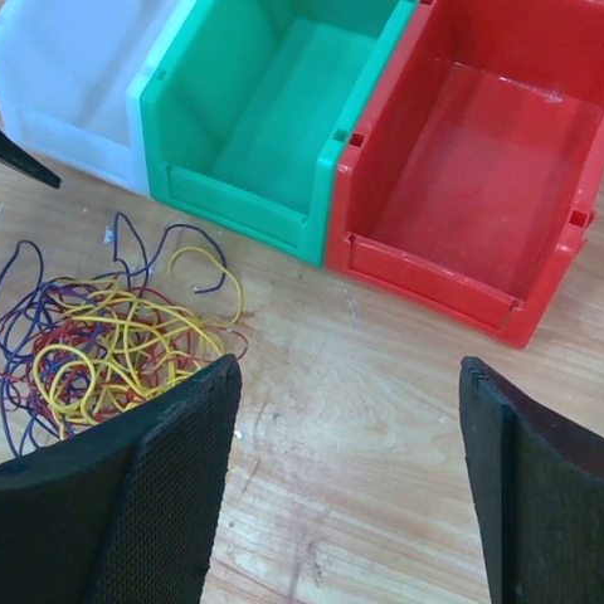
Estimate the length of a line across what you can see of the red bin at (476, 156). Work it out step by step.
Actual size: about 11.9 cm
Opposite edges: (377, 86), (599, 181)
Size in pixels = sqrt((599 - 377)^2 + (181 - 86)^2) = 241 px
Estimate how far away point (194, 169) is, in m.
0.344
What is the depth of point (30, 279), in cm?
37.0
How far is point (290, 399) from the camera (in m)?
0.324
